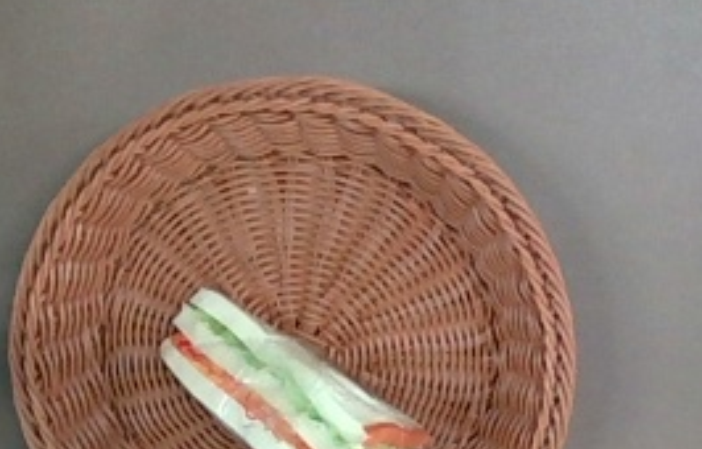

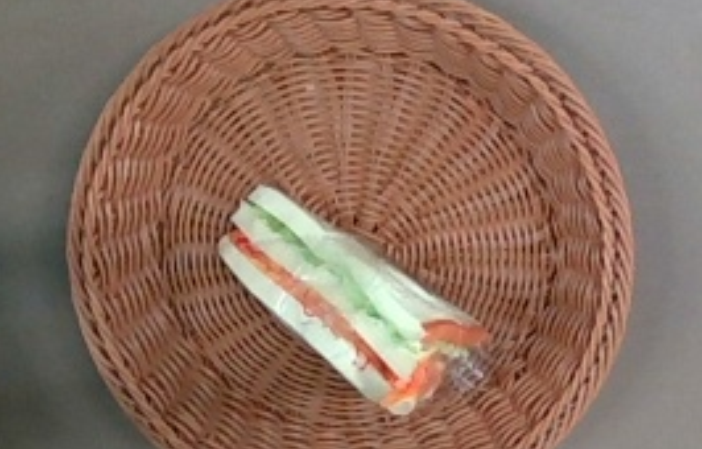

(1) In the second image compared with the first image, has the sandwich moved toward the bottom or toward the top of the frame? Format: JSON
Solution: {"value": "toward the top"}
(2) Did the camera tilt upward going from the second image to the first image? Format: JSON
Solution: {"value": "yes"}
